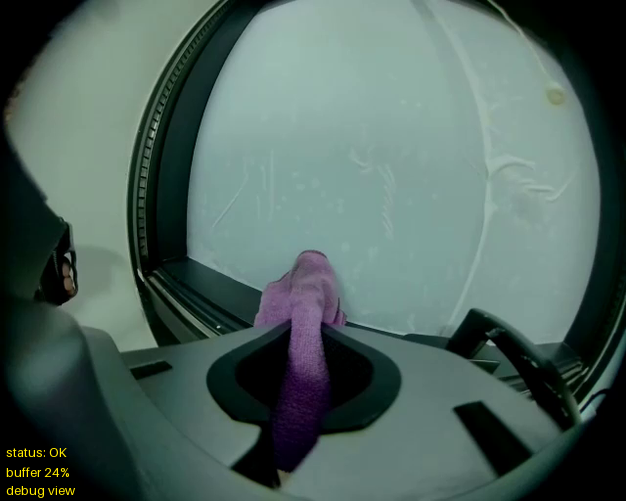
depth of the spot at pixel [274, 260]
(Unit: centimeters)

About 16.5 centimeters.

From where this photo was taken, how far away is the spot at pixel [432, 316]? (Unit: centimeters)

About 12.0 centimeters.

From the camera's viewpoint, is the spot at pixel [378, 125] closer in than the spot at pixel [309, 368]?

No.

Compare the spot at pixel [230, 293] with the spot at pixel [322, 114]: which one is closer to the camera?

The spot at pixel [322, 114].

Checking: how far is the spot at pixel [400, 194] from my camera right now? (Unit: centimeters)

About 11.4 centimeters.

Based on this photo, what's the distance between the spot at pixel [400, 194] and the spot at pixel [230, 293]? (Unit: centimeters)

About 21.5 centimeters.

